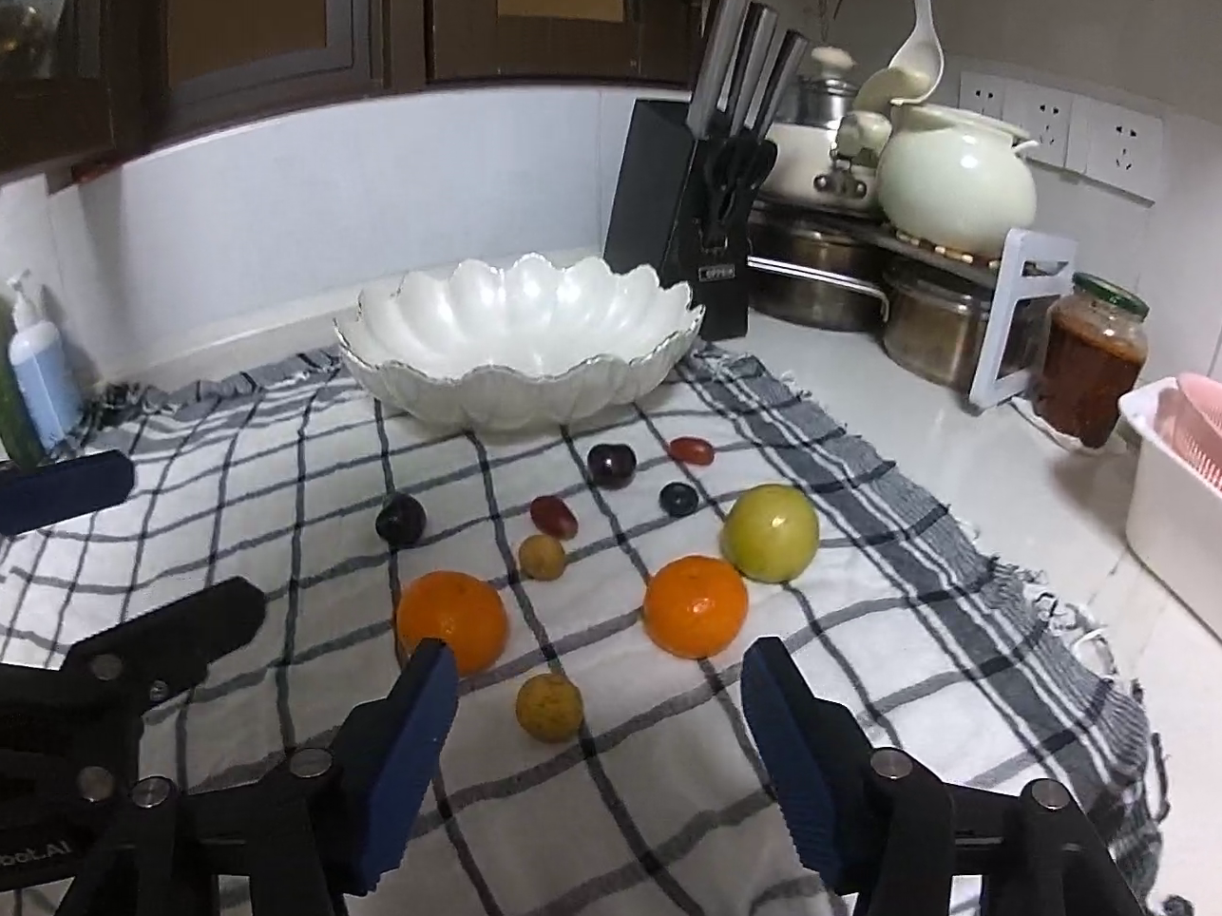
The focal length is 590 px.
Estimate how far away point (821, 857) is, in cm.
6.7
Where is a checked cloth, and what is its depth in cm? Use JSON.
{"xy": [609, 897], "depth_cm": 16.0}
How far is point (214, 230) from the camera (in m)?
0.43
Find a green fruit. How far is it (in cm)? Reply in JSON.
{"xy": [773, 524], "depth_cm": 26.8}
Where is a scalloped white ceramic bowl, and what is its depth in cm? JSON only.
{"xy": [530, 343], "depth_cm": 51.5}
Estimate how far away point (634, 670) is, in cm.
24.1
